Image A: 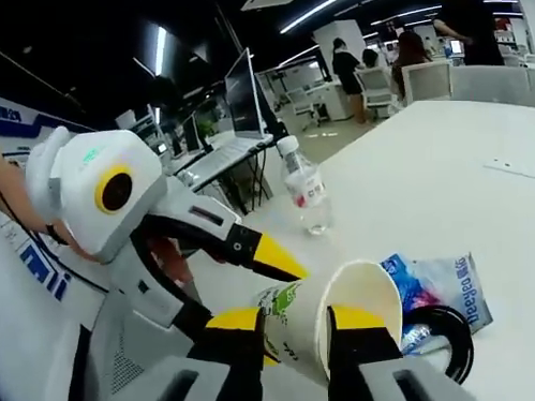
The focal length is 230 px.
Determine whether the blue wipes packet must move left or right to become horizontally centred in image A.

left

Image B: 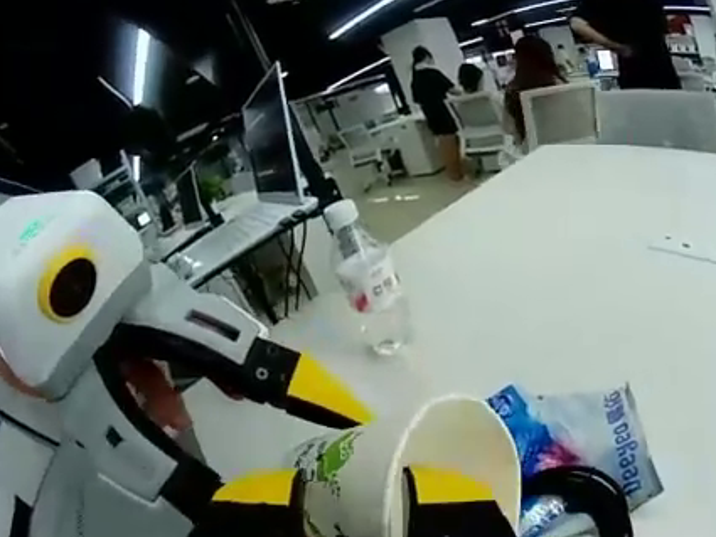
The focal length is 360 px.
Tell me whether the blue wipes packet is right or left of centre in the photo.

right

